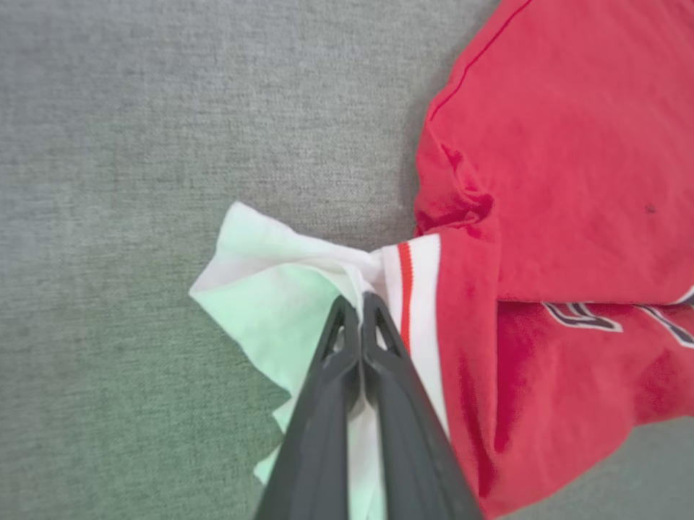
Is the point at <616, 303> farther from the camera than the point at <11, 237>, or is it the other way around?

The point at <616, 303>.

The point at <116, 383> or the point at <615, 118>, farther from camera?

The point at <615, 118>.

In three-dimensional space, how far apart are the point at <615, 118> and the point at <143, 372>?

20.4 cm.

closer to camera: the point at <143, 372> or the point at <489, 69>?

The point at <143, 372>.

